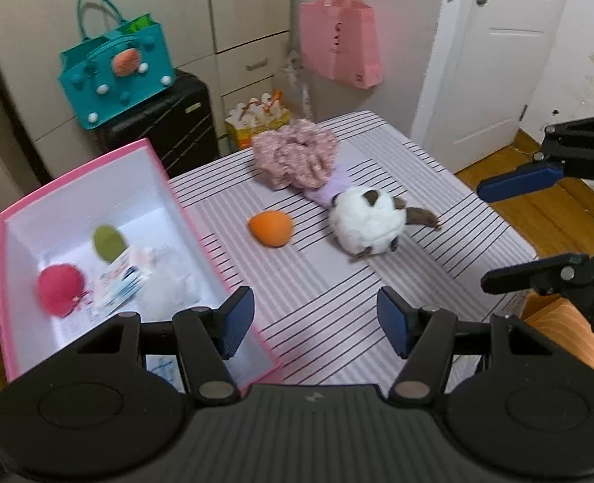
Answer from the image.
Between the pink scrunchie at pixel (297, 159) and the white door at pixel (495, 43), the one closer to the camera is the pink scrunchie.
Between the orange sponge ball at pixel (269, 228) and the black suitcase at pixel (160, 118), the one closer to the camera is the orange sponge ball.
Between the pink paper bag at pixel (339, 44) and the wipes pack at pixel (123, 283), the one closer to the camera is the wipes pack.
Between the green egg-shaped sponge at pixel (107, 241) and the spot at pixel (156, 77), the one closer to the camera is the green egg-shaped sponge at pixel (107, 241).
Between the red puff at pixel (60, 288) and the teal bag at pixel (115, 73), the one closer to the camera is the red puff.
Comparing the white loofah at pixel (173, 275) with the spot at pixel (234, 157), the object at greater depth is the spot at pixel (234, 157).
